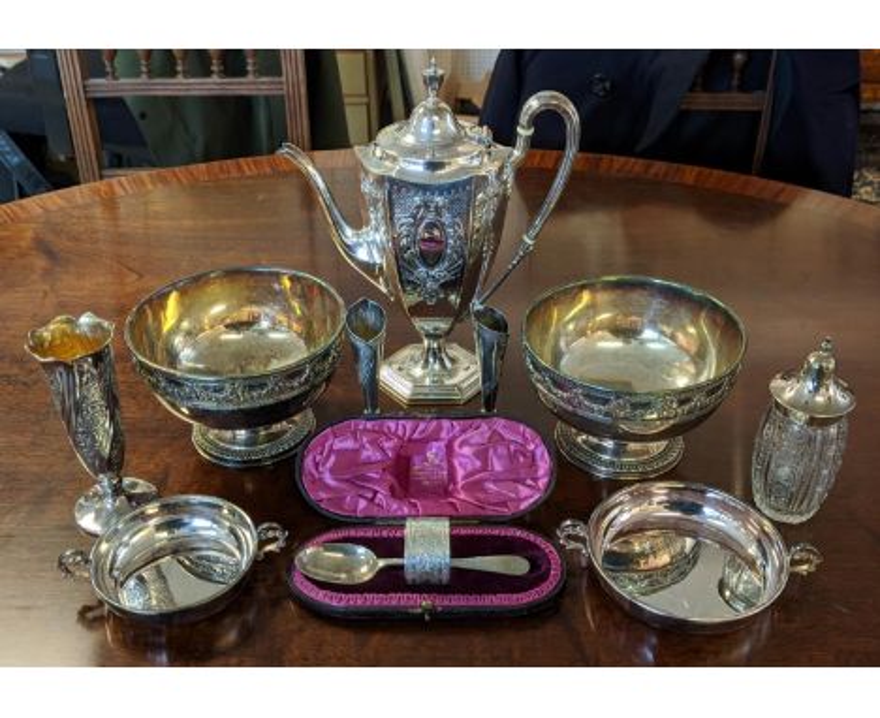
Which sits in front relative to the camera, the silver pedestal bowl located at [239, 358] or the twin-handled silver dish located at [687, 555]? The twin-handled silver dish.
Is the camera more than 400 mm away from the silver spoon located at [371, 564]? Write 1 for yes and 0 for no. 1
Say how far the open presentation case located at [422, 489] is from the silver spoon located at [371, 564]. (in mm) 90 mm.
So how far away from us is the silver trumpet vase located at [89, 414] in this picture, in mm? 902 mm.
What depth would a depth sensor at the camera report for the silver coffee pot located at [437, 230], in mm? 993 mm.
I need the actual distance from the silver pedestal bowl located at [239, 358] to the silver trumpet vase located at [89, 414], not the on-screen one. (in mm) 175 mm.
